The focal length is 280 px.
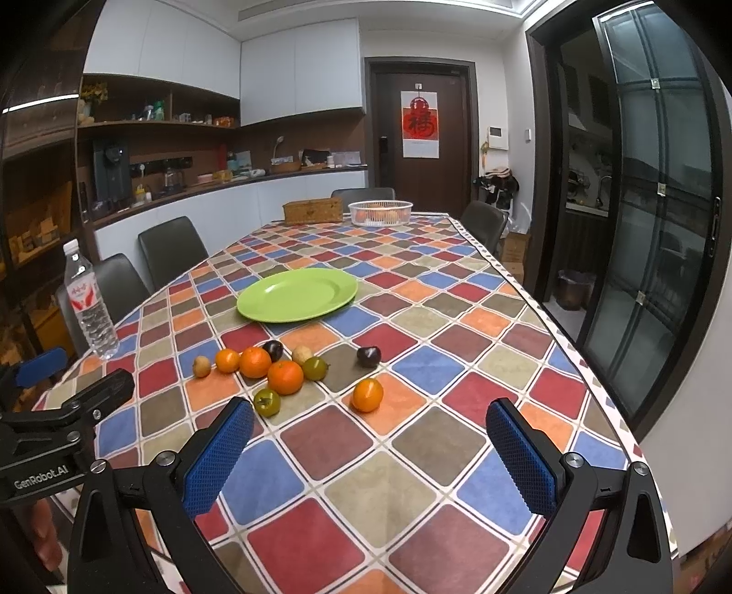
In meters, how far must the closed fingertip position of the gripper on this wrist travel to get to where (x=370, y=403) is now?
0.142

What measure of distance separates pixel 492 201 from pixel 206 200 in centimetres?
208.6

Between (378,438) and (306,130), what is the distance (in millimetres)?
2522

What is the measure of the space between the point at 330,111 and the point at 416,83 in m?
0.915

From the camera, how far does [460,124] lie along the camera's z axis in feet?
6.776

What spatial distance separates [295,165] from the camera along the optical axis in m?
2.044

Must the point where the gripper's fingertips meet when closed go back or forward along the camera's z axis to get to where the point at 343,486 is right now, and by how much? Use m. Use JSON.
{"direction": "forward", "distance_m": 0.068}

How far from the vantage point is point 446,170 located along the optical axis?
229.5cm

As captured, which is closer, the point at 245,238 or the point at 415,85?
the point at 245,238

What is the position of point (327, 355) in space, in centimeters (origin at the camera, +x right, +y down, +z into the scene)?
(-5.4, 5.1, 35.3)

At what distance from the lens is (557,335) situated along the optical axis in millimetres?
357

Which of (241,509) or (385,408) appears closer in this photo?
(241,509)

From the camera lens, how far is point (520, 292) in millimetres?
483

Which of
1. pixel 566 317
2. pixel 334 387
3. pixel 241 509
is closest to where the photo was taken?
pixel 241 509

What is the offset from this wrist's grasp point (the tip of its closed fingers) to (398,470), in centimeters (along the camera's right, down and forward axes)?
(2.3, 9.4, 8.2)

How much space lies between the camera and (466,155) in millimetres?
2196

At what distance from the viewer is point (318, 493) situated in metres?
0.192

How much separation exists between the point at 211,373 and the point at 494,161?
257.3cm

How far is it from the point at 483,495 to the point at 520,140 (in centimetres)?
240.4

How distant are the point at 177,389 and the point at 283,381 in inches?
6.27

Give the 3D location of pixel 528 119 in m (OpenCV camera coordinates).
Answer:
(1.170, -1.450, 1.465)

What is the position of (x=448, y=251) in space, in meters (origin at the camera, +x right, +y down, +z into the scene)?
(0.208, -0.169, 0.725)

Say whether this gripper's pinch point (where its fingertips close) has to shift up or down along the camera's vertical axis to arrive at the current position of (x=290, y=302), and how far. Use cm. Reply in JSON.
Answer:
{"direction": "up", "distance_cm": 5.8}

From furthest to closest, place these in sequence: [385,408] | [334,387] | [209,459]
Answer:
[334,387]
[385,408]
[209,459]

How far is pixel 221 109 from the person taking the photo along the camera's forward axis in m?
1.647

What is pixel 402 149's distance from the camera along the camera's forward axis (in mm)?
2231
